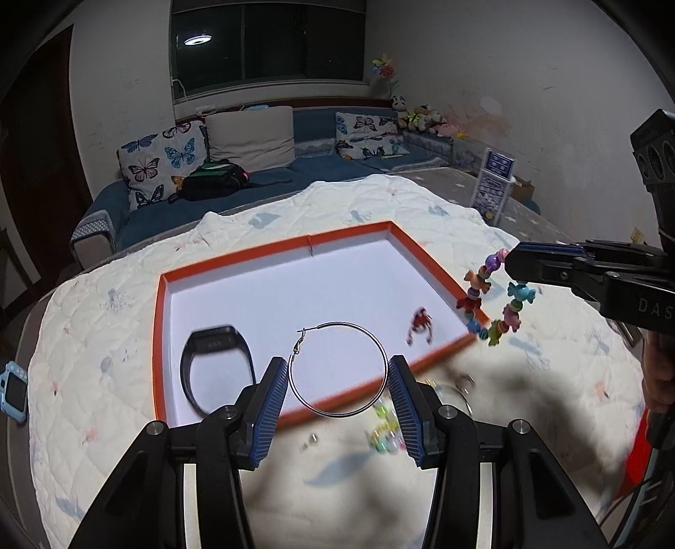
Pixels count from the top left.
Looking at this photo, what's the depth of the orange tray near (160, 338), in m?
Around 0.200 m.
For this image, determine the depth of the small red charm near (420, 323). Use m.
Around 0.249 m.
Depth order question: does the surface at (479, 241) come after the surface at (442, 423) going away from the camera? Answer yes or no.
Yes.
How far does the surface at (519, 380) lie from the point of view of this shot, in m?
Around 0.199 m.
The surface at (489, 442) and the surface at (403, 219): how much farther off is the second one, in m?
Around 0.328 m.
